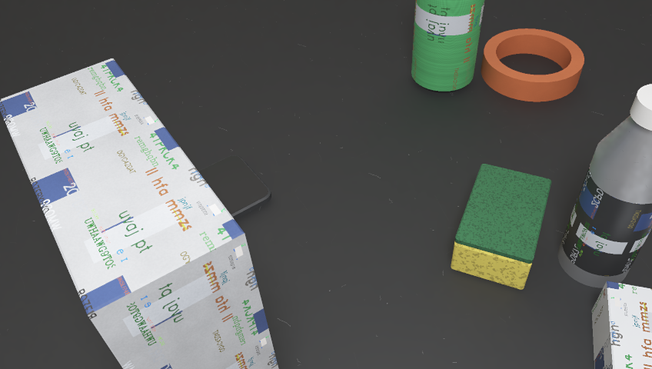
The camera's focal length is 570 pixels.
(1) Who's closer to the camera, the sponge at pixel x=501, y=225 or the point at x=404, y=99?
Solution: sponge at pixel x=501, y=225
(2) The sponge at pixel x=501, y=225 to the point at x=608, y=234, how far (cm)? A rough figure will do.
Solution: 7
(3) Quick one: depth of the point at x=600, y=147 (cm)? A rough figure will do.
Solution: 37
(4) How far does the camera sit from the point at x=182, y=164 (cm)? A rough figure will do.
Solution: 24
(5) For the point at x=608, y=234 and the point at x=476, y=195, whose distance to the camera is larger?
Solution: point at x=476, y=195
(6) Along the optical axis, what's the offset from the point at x=625, y=341 to the point at x=51, y=324 (cm)? A rough figure will do.
Solution: 8
